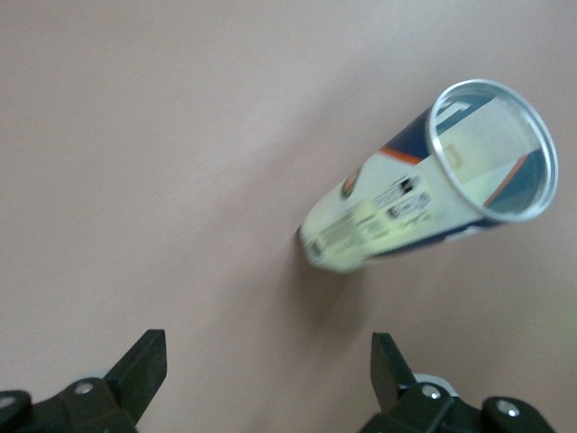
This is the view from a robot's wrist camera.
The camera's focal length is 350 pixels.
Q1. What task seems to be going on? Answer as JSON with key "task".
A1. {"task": "picking up the container"}

Q2. how far is the can at <424, 188> away from the gripper tips
Measure in inches. A rough figure will do.
A2. around 5 inches

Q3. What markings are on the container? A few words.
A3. blue and orange bands, printed label

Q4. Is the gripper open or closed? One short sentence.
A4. The gripper is open, with its two jaws apart.

